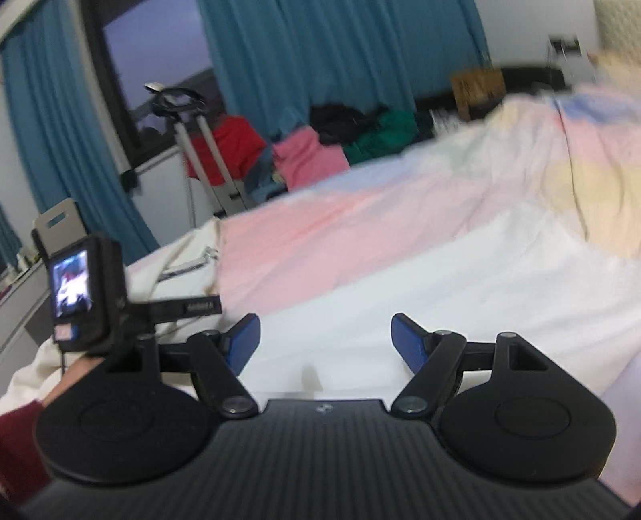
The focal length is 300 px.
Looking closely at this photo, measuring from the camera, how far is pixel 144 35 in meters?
1.180

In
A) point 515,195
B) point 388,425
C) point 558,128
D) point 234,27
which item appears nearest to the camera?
point 388,425

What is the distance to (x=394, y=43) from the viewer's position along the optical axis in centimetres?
130.2

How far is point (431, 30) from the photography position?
130.9 centimetres

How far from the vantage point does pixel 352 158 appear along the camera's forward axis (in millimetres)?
1163

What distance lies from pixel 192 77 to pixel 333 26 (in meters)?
0.833

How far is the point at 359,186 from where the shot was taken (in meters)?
0.495

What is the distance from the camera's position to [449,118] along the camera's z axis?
1.325 metres

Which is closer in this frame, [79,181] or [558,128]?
[558,128]

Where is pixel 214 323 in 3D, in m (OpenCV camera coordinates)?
(-0.127, 0.084, 0.315)

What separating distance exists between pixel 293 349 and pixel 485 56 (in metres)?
2.034

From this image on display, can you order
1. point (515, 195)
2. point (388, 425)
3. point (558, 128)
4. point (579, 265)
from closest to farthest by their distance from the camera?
point (388, 425), point (579, 265), point (515, 195), point (558, 128)

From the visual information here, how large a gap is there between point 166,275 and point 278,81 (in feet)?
4.163

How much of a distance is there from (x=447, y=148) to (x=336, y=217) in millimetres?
283

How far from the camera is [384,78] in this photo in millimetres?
1417

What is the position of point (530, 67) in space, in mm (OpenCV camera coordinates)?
(1046, -934, 1046)

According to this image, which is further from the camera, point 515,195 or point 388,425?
point 515,195

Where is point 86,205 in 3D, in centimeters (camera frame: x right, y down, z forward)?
(-149.0, -27.3, 139.3)

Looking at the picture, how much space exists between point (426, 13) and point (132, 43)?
5.815ft

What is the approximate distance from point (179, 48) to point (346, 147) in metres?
1.179

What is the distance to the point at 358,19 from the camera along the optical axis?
4.080 feet

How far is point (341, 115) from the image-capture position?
1.343 meters

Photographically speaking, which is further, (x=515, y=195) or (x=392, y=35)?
(x=392, y=35)
